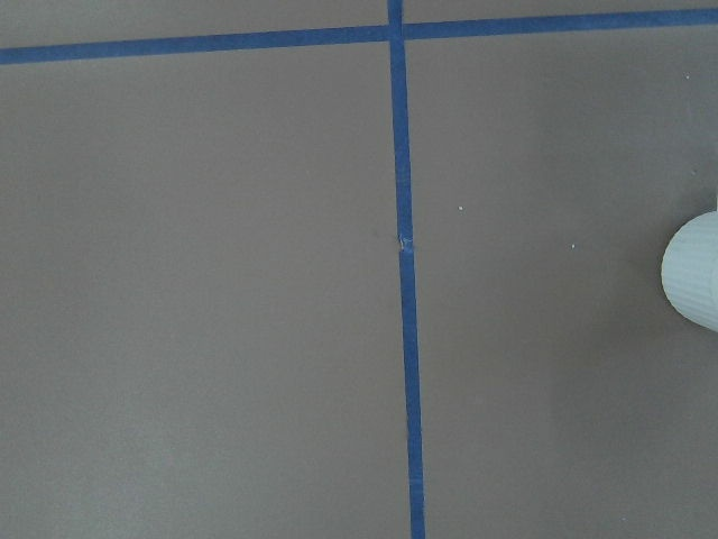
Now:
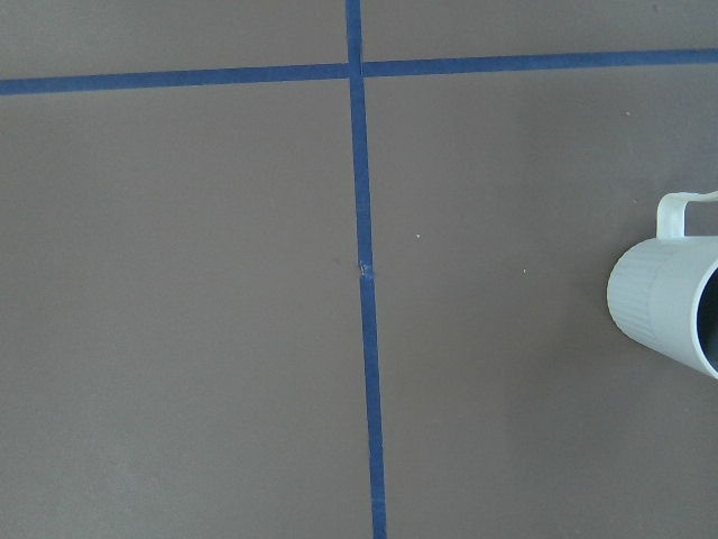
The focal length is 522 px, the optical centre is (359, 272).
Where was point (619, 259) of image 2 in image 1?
[676, 234]
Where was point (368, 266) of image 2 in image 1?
[408, 240]
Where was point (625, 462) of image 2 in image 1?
[676, 447]
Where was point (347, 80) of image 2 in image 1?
[387, 43]
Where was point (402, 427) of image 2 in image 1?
[441, 407]
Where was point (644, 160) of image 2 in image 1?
[704, 127]
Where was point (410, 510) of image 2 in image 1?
[448, 493]
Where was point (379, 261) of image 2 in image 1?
[419, 234]
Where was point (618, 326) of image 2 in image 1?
[673, 304]
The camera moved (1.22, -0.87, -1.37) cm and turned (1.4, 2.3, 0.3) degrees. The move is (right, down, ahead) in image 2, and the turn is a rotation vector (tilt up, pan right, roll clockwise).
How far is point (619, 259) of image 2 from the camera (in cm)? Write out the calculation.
Match in image 1: (676, 234)
Lens distortion: small
Corrected for the turn = (676, 234) rotated by (-1.4, -2.3, -0.3) degrees = (647, 246)
Disparity in x = 647 - 619 = 28 px
Pixels from centre = 647 - 359 = 288 px
Depth = (focal length × move right - pixels from centre × move ahead) / disparity = (522 × 1.22 - 288 × (-1.37)) / 28 = (636.84 - (-394.56)) / 28 = 1031.4 / 28 = 36.8 cm
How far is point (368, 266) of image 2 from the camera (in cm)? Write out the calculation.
Match in image 1: (408, 240)
Lens distortion: small
Corrected for the turn = (408, 240) rotated by (-1.4, -2.3, -0.3) degrees = (387, 253)
Disparity in x = 387 - 368 = 19 px
Pixels from centre = 387 - 359 = 28 px
Depth = (focal length × move right - pixels from centre × move ahead) / disparity = (522 × 1.22 - 28 × (-1.37)) / 19 = (636.84 - (-38.36)) / 19 = 675.2 / 19 = 35.5 cm
